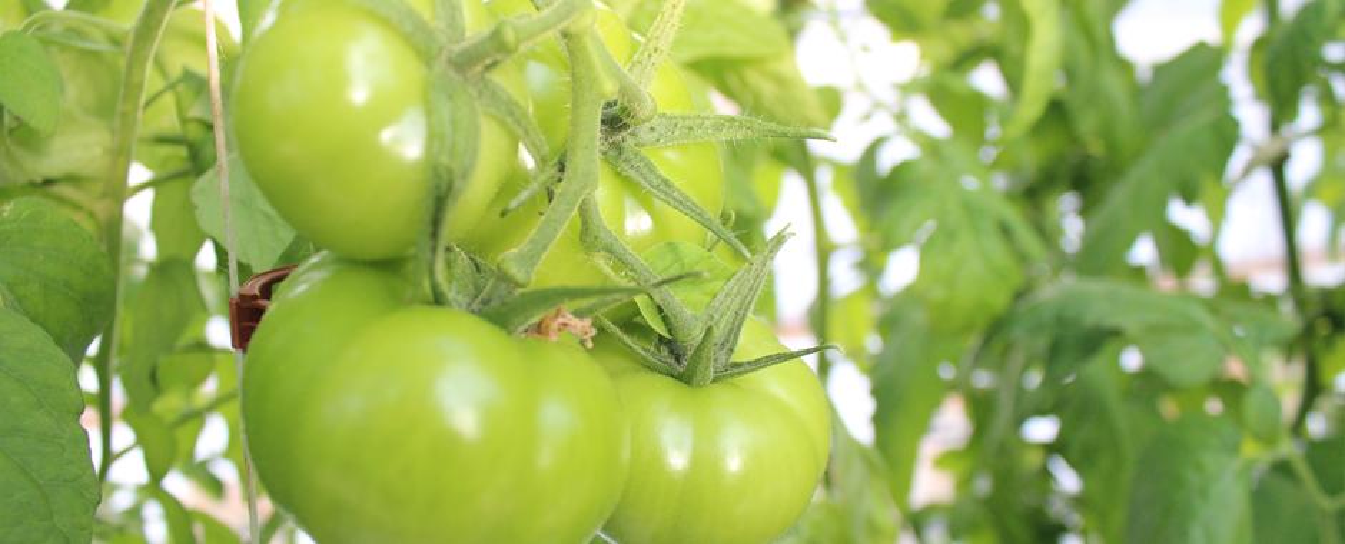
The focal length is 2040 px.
spatial distance the brown plastic clip at column 252, row 304 to the tomato stem at column 574, row 158: 0.08 metres
the tomato stem at column 574, row 158 camera range: 0.42 metres
Euclidean the surface at column 547, row 428–the surface at column 391, row 368: 0.03 metres
the surface at column 555, row 109 camera depth: 0.44 metres
depth reading for the brown plastic clip: 0.45 metres
